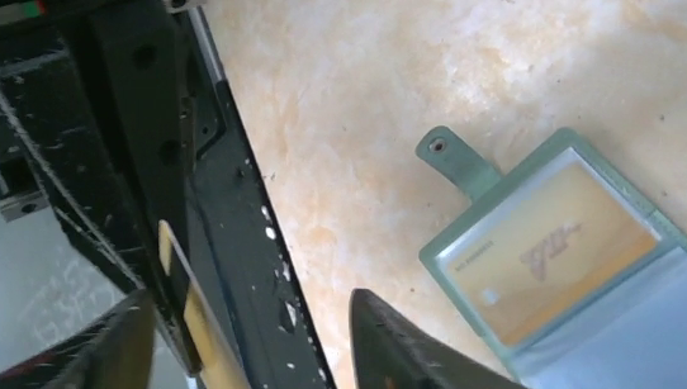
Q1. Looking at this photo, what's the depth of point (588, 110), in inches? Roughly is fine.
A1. Point (588, 110) sits about 12 inches away.

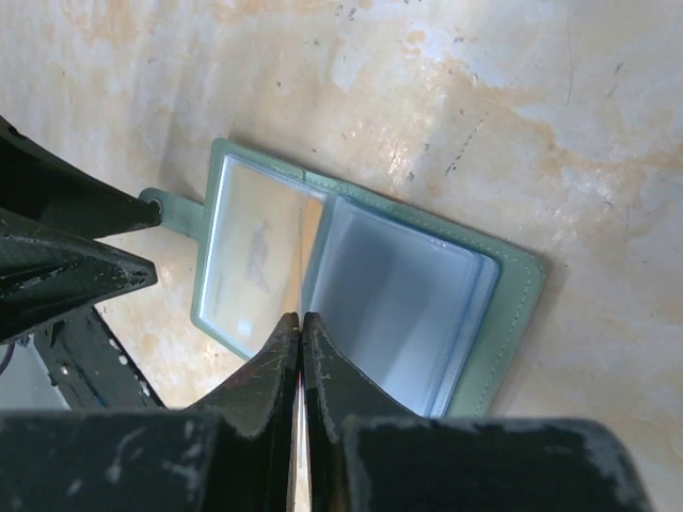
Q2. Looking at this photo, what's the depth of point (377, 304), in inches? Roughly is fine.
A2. Point (377, 304) sits about 7 inches away.

